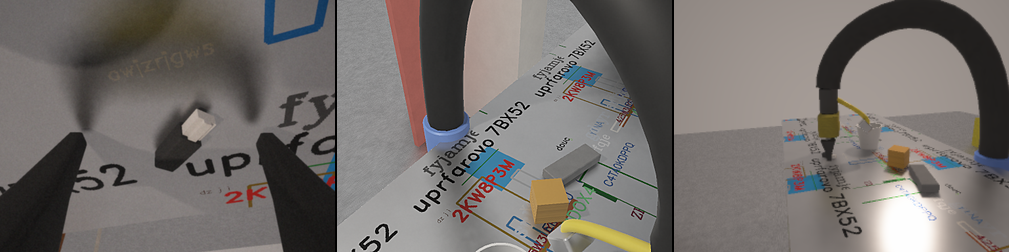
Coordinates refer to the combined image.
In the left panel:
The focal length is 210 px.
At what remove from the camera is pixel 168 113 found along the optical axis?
118 millimetres

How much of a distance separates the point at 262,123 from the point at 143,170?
8.9 centimetres

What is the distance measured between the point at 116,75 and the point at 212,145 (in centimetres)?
7.6

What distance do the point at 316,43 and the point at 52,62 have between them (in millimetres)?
114

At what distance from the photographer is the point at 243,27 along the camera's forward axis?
84mm

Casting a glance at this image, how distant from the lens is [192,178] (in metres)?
0.17

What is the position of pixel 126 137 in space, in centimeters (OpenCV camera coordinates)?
(-2.5, 0.7, 13.2)

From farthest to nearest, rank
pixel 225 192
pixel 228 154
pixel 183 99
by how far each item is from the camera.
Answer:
pixel 225 192 > pixel 228 154 > pixel 183 99

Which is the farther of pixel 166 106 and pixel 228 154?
pixel 228 154

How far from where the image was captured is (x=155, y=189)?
7.15 inches

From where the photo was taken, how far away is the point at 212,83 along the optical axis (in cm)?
10.4

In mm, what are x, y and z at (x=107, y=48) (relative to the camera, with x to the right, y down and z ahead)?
(-25, -33, 90)

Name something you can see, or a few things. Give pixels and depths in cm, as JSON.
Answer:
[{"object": "plug", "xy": [183, 141], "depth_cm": 11.4}]

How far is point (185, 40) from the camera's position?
8.8 centimetres

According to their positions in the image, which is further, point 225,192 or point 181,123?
point 225,192

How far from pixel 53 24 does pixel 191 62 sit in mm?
57

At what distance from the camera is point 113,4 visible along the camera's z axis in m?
0.08

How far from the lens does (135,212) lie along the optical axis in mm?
218
